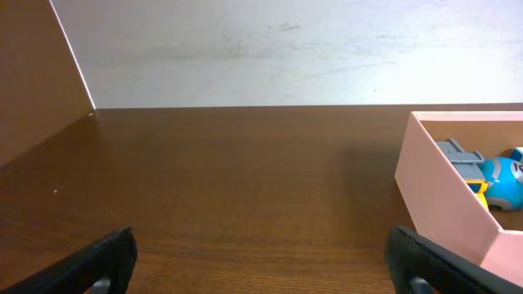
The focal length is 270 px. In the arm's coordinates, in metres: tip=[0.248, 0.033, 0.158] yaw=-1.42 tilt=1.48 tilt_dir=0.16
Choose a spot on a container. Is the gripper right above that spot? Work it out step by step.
Container: at (445, 196)
Spot straight below the gripper: below the image
Offset right in the image ≈ 0.156 m
Offset up in the image ≈ 0.112 m
Image right, in the arm's axes = (cos(yaw), sin(yaw)) = (cos(-1.42), sin(-1.42)) = (0.150, -0.989)
Image up, in the arm's axes = (-sin(yaw), cos(yaw)) = (0.989, 0.150)
Move = offset right × image right + offset up × image up = 0.156 × (0.150, -0.989) + 0.112 × (0.989, 0.150) = (0.134, -0.137) m
Target = tip + move = (0.248, 0.033) + (0.134, -0.137) = (0.382, -0.104) m
Distance to move = √(0.134² + (-0.137)²) = 0.192 m
Lined up (within 0.02 m)? 0.192 ≥ 0.02, so no
